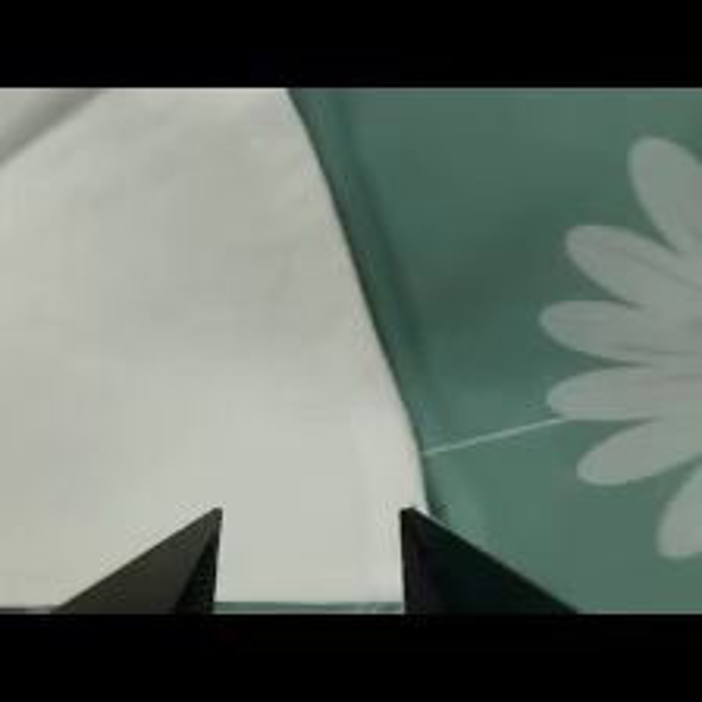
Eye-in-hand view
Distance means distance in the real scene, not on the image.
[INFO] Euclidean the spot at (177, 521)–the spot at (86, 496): 5.2cm
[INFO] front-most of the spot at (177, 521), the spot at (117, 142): the spot at (117, 142)
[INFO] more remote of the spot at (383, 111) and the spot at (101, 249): the spot at (101, 249)
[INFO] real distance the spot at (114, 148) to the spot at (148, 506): 13.8cm
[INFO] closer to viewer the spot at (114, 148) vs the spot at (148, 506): the spot at (114, 148)
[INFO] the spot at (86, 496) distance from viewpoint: 31.3cm
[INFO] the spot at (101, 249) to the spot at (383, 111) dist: 12.0cm
